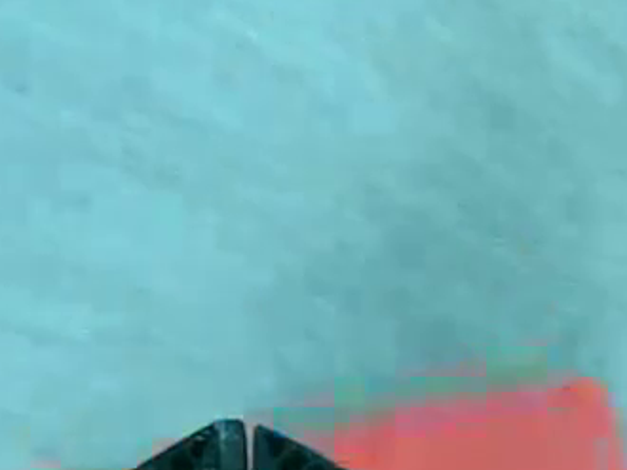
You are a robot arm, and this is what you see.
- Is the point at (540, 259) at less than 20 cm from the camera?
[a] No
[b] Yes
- a
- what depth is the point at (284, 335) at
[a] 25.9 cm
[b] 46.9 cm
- a
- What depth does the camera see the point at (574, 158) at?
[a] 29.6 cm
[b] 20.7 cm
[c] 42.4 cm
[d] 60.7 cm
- a
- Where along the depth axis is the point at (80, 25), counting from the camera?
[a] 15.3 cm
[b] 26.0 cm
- b
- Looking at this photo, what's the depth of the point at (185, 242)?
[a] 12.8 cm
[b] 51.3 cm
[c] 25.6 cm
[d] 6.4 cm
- c
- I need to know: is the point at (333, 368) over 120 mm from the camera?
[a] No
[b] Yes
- b
